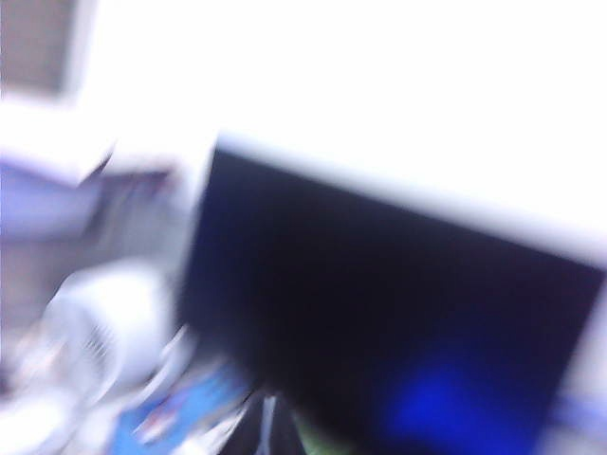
Operator: From the viewpoint of this shot, is the monitor seen at column 380, row 323 under 35 centimetres away? (yes/no)
Robot: No.
Operator: Is the distance from the camera to the point at column 438, row 270 greater than the distance to the point at column 384, row 39? (yes/no)
Robot: No.
Operator: Quick sanity check: the point at column 543, row 373 more than 24 centimetres out from the camera? (yes/no)
Robot: Yes.
